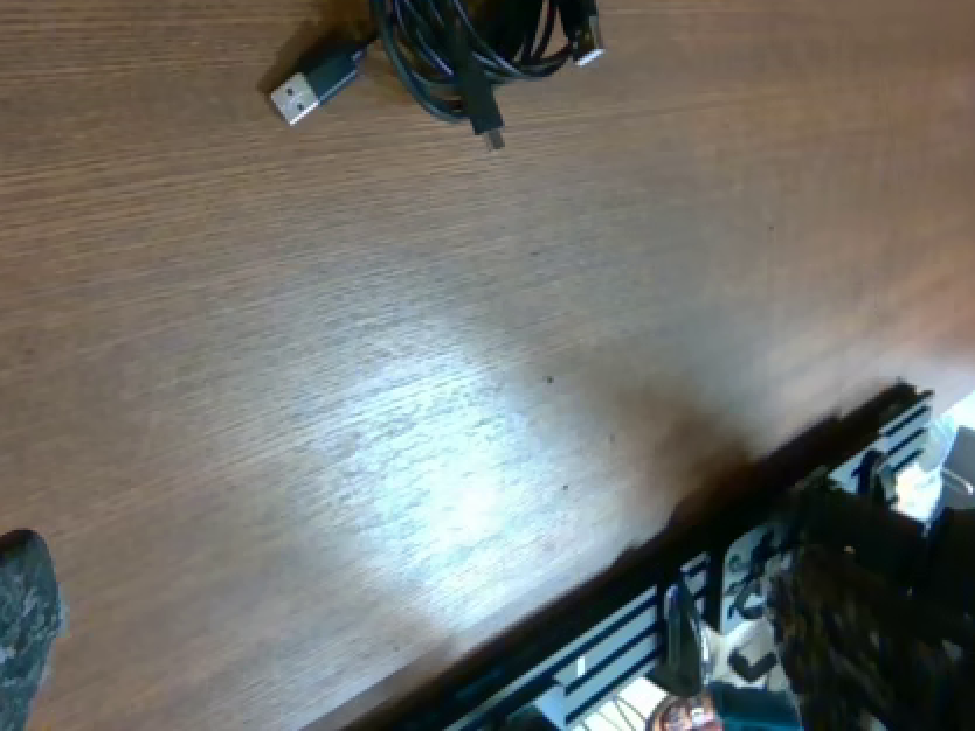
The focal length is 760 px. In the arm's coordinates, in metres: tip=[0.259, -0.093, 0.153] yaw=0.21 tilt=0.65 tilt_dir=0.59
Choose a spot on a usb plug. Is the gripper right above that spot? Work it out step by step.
Usb plug: pixel (295, 96)
Where the gripper would land: (105, 314)
Error right in the image ≈ 0.064 m
Error up in the image ≈ 0.066 m
Image right, in the arm's axes = (cos(yaw), sin(yaw)) = (cos(0.21), sin(0.21)) = (0.978, 0.208)
Image up, in the arm's axes = (-sin(yaw), cos(yaw)) = (-0.208, 0.978)
Move = error right · image right + error up · image up = 0.064 · (0.978, 0.208) + 0.066 · (-0.208, 0.978) = (0.049, 0.078) m
Goal = tip + move = (0.259, -0.093) + (0.049, 0.078) = (0.308, -0.015) m
Distance to move = √(0.049² + 0.078²) = 0.092 m
Lined up (within 0.02 m)? 0.092 ≥ 0.02, so no
